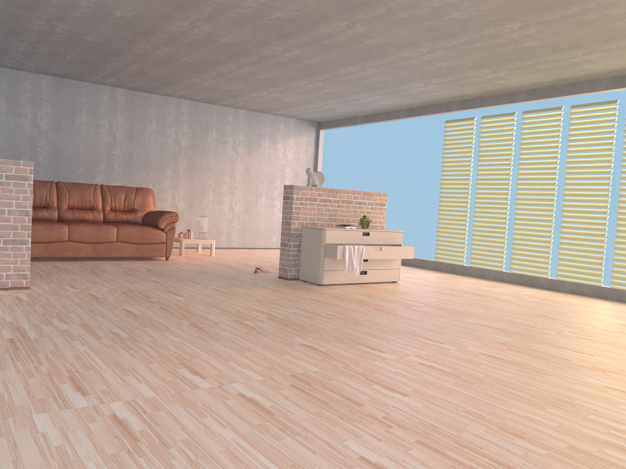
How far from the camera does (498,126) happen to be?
7230 mm

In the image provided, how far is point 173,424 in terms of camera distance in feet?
6.48

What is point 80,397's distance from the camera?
2179mm

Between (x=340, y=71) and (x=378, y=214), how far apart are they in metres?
1.79

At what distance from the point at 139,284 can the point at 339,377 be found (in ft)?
9.97

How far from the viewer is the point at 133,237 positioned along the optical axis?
6861 mm

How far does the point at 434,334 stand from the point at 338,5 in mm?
2708

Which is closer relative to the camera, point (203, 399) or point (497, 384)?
point (203, 399)

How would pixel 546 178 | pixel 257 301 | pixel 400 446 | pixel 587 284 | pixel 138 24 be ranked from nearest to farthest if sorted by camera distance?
pixel 400 446 < pixel 257 301 < pixel 138 24 < pixel 587 284 < pixel 546 178

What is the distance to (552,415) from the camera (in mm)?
2307

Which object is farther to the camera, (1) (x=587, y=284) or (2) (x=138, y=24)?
(1) (x=587, y=284)

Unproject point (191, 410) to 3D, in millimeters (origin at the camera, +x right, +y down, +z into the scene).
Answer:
(-476, 688, 2116)

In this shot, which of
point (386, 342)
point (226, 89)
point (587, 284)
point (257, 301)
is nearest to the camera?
point (386, 342)

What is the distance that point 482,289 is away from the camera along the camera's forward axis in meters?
6.27

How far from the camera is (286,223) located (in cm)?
605

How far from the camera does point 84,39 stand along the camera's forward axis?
19.1 feet

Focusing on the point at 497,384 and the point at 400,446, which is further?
the point at 497,384

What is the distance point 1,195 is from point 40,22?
203cm

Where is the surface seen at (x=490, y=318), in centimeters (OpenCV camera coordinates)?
(146, 69, 446)

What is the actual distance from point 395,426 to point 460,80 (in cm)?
539

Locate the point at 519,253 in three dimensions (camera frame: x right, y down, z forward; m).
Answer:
(2.65, 0.24, 6.95)

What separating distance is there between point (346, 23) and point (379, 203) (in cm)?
246

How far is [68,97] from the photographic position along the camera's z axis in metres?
7.91
